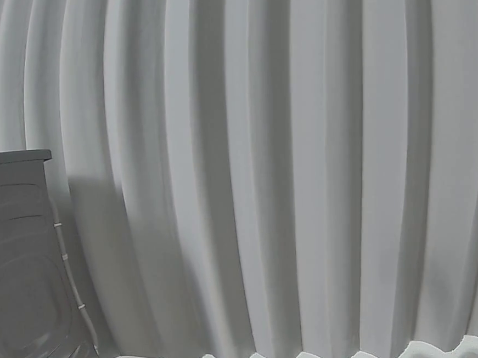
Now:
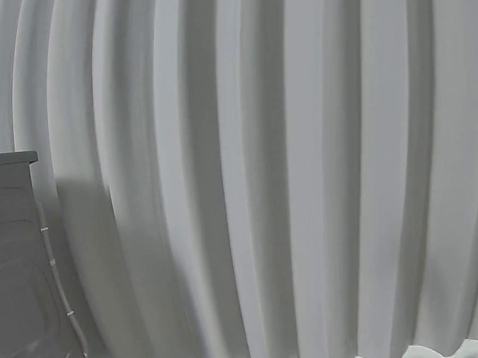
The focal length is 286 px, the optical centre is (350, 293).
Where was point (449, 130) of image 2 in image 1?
[448, 132]
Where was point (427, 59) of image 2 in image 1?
[427, 64]
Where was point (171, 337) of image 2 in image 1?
[180, 331]
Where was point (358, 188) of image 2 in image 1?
[361, 188]
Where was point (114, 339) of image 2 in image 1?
[123, 332]
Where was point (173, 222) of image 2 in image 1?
[183, 220]
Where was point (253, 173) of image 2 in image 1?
[261, 173]
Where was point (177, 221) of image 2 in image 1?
[187, 218]
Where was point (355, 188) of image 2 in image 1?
[358, 188]
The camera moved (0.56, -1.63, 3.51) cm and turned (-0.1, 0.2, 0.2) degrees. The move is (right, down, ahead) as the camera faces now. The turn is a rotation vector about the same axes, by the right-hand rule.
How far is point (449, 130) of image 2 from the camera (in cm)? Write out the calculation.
In image 1: (448, 132)
Lens distortion: too large to triangulate
Depth by eye ≈ 72.7 cm
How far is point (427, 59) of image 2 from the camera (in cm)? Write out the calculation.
In image 1: (427, 64)
Lens distortion: too large to triangulate
Depth by eye ≈ 64.4 cm
